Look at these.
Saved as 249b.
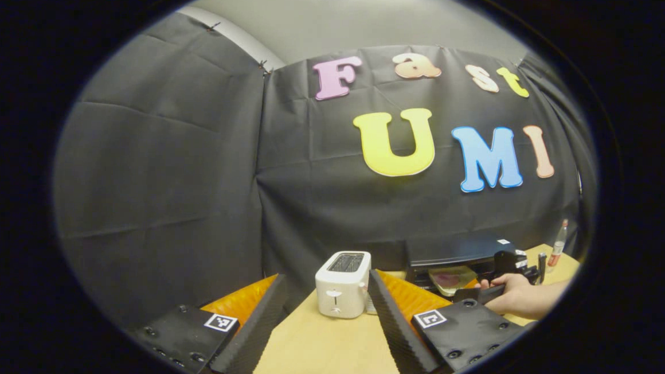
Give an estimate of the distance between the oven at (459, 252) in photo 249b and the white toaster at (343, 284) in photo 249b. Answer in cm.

About 32.2 centimetres

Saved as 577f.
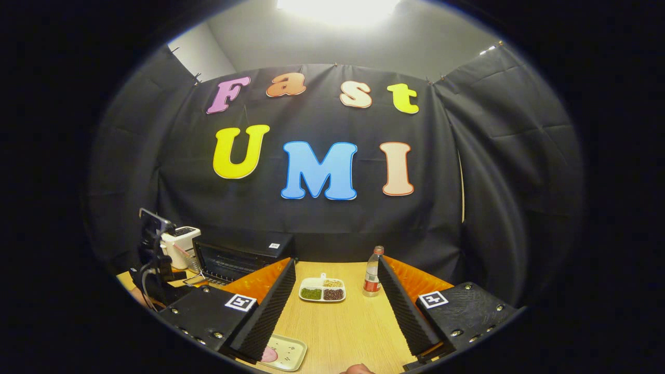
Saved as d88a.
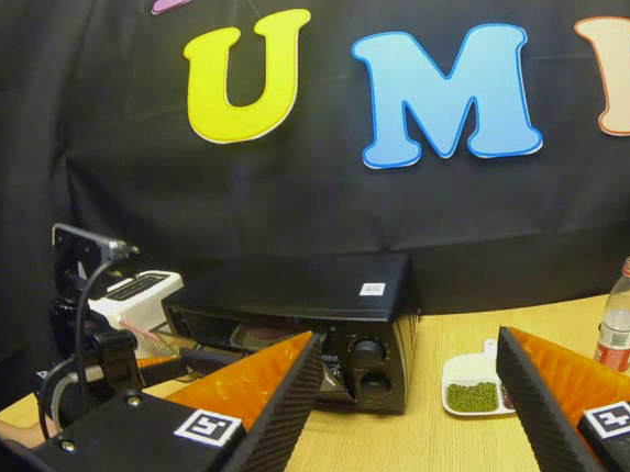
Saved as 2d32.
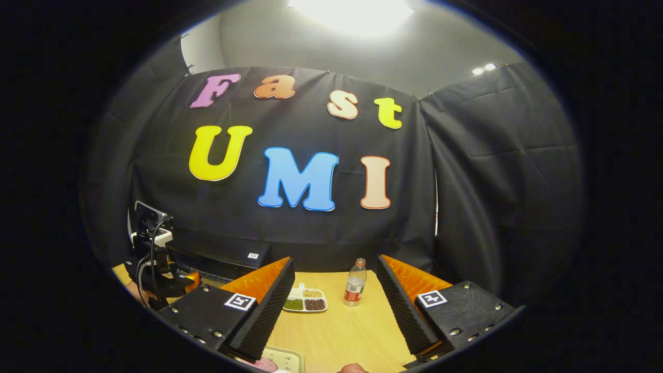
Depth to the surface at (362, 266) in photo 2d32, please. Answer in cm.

About 44.3 centimetres

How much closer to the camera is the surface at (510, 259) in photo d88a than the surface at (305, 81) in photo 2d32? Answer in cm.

15.4 centimetres

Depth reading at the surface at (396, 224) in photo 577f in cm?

About 73.9 centimetres

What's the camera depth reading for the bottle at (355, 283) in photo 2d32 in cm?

About 42.6 centimetres

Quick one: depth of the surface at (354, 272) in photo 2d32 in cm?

About 44.0 centimetres

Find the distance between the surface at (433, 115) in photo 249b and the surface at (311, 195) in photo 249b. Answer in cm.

About 70.8 centimetres

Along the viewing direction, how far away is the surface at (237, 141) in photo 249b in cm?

About 77.1 centimetres

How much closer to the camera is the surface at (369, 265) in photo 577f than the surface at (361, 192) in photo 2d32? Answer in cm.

31.9 centimetres

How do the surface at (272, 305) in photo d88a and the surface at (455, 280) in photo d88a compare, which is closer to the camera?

The surface at (272, 305) in photo d88a

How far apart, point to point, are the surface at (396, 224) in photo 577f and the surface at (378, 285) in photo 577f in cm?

About 37.9 centimetres

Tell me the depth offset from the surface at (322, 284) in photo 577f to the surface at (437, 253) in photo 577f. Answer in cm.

About 21.5 centimetres

